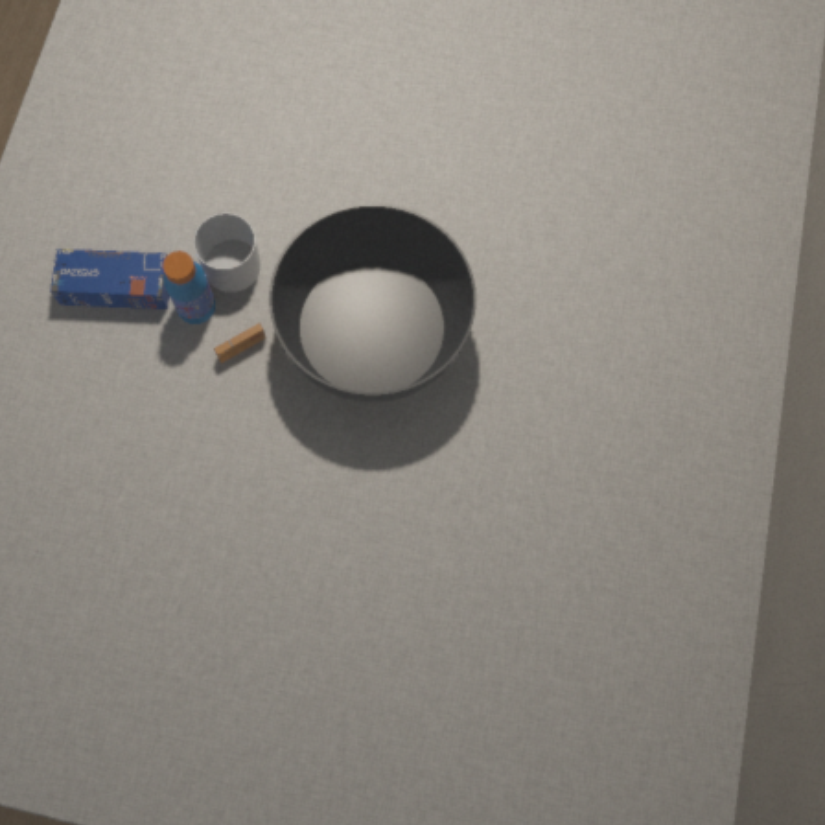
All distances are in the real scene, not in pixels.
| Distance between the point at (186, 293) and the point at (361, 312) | 189 millimetres |
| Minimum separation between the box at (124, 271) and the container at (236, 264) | 33 millimetres |
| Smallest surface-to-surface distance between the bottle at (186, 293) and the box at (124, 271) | 9 millimetres |
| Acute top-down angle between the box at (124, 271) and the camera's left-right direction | 2 deg |
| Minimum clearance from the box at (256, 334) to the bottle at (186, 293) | 42 millimetres |
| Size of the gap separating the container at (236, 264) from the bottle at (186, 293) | 7 millimetres |
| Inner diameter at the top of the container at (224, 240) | 62 millimetres |
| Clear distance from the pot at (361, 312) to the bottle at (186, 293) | 69 millimetres |
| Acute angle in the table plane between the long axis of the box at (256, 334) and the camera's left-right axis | 32 deg |
